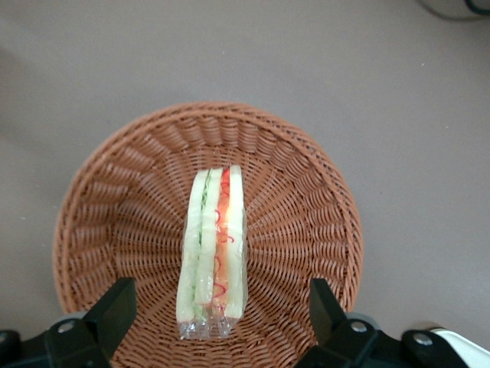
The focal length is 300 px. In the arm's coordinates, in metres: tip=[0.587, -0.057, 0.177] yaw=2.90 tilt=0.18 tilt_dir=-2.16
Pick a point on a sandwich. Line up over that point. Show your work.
Sandwich: at (212, 252)
Going straight down, the gripper lands at: (225, 255)
Gap right in the image: about -0.010 m
Gap up in the image: about 0.003 m
Image right, in the arm's axes = (cos(yaw), sin(yaw)) = (cos(2.90), sin(2.90)) = (-0.971, 0.239)
Image up, in the arm's axes = (-sin(yaw), cos(yaw)) = (-0.239, -0.971)
Move = gap right * image right + gap up * image up = -0.010 * (-0.971, 0.239) + 0.003 * (-0.239, -0.971) = (0.009, -0.005) m
Target = tip + move = (0.587, -0.057) + (0.009, -0.005) = (0.596, -0.062) m
Distance to move = sqrt(0.009^2 + (-0.005)^2) = 0.010 m
Lined up before the move (within 0.02 m)? 0.010 < 0.02, so yes
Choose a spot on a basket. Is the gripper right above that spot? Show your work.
Basket: at (99, 208)
Going straight down, the gripper lands at: (225, 255)
Gap right in the image: about -0.127 m
Gap up in the image: about 0.034 m
Image right, in the arm's axes = (cos(yaw), sin(yaw)) = (cos(2.90), sin(2.90)) = (-0.971, 0.239)
Image up, in the arm's axes = (-sin(yaw), cos(yaw)) = (-0.239, -0.971)
Move = gap right * image right + gap up * image up = -0.127 * (-0.971, 0.239) + 0.034 * (-0.239, -0.971) = (0.115, -0.063) m
Target = tip + move = (0.587, -0.057) + (0.115, -0.063) = (0.702, -0.120) m
Distance to move = sqrt(0.115^2 + (-0.063)^2) = 0.131 m
Lined up (within 0.02 m)? 0.131 >= 0.02, so no
